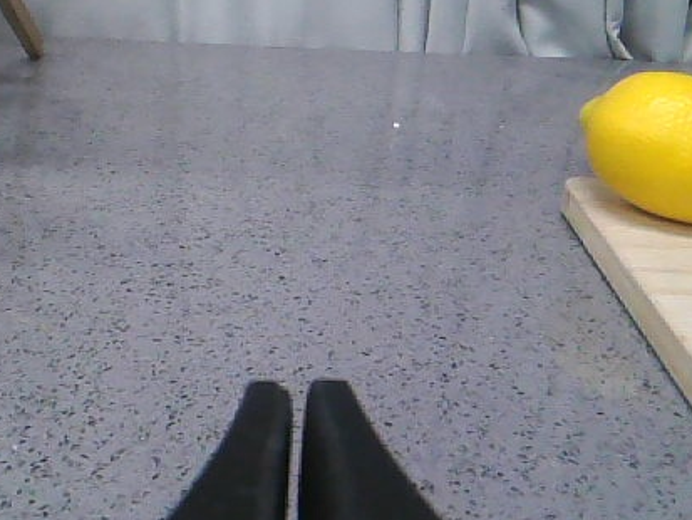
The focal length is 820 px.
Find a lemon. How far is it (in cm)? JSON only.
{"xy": [676, 141], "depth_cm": 35.7}
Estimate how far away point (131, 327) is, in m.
0.32
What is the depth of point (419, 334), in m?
0.33
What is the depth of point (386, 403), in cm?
28.6
